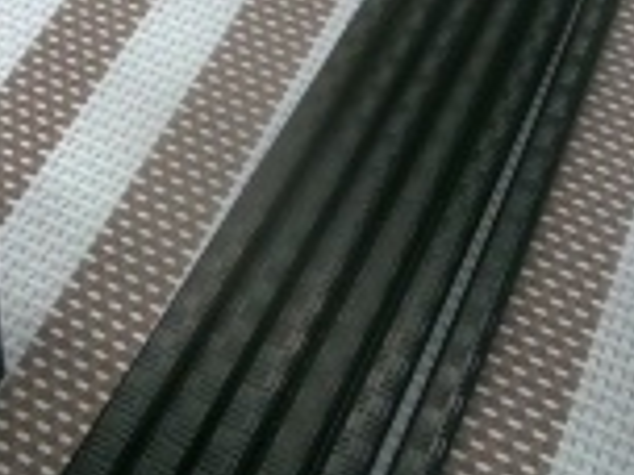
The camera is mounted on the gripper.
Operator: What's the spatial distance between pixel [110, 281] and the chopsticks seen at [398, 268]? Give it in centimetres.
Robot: About 3 centimetres, straight-line.
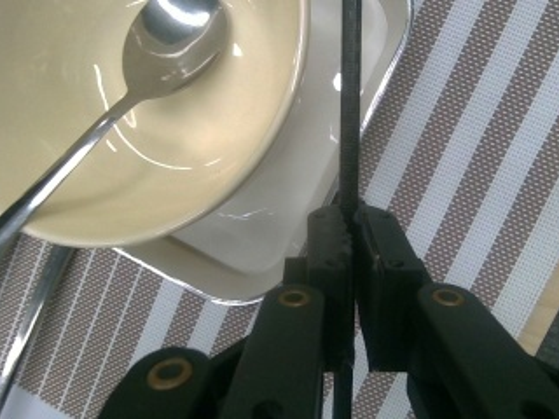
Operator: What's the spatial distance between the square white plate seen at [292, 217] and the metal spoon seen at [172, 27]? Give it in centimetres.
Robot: About 9 centimetres, straight-line.
